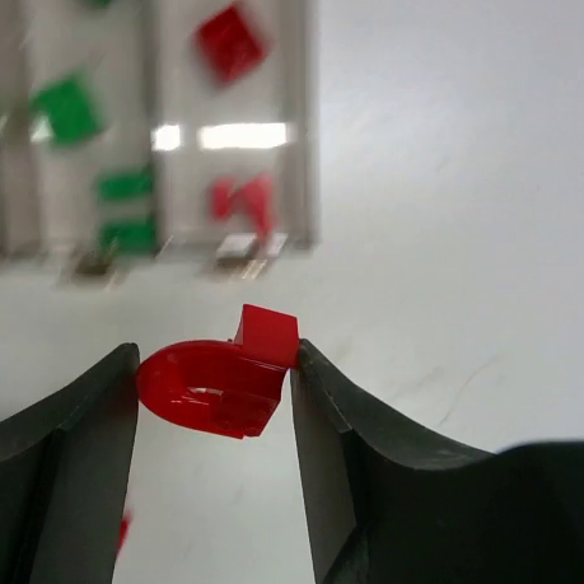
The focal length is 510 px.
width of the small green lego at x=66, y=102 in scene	2.7 centimeters
